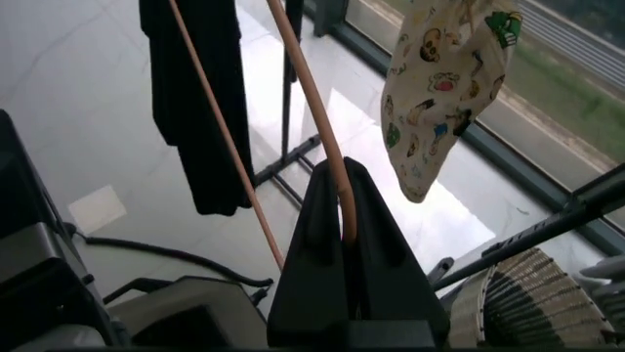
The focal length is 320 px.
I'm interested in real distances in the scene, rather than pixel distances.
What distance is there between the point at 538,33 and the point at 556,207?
2.308ft

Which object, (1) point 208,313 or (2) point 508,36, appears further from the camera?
(1) point 208,313

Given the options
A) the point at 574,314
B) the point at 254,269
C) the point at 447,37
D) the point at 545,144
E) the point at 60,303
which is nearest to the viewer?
the point at 60,303

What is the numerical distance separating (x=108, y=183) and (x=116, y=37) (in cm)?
85.4

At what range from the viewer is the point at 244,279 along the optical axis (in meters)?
1.064

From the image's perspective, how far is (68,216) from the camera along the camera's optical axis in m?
1.103

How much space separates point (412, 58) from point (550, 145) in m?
1.100

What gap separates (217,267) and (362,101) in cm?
101.2

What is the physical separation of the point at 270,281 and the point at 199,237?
0.301 metres

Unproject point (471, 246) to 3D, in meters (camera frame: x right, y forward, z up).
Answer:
(0.622, 1.228, -0.272)

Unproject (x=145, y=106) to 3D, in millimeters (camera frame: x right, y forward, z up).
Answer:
(-723, 1376, 309)

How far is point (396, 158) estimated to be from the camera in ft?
2.160

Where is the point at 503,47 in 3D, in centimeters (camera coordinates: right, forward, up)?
(21.4, 35.0, 14.4)

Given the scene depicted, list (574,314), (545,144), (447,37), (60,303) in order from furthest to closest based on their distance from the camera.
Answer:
1. (545,144)
2. (574,314)
3. (447,37)
4. (60,303)

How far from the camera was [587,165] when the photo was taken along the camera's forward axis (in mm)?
1221

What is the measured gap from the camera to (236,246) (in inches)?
44.18

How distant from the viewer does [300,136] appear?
1404 mm

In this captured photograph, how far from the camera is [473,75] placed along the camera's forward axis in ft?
1.381

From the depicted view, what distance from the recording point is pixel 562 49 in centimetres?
110.3

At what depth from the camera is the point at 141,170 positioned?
1221mm

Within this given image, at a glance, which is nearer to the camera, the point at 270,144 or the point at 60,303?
the point at 60,303

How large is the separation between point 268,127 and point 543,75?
3.629ft

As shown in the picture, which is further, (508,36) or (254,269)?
(254,269)
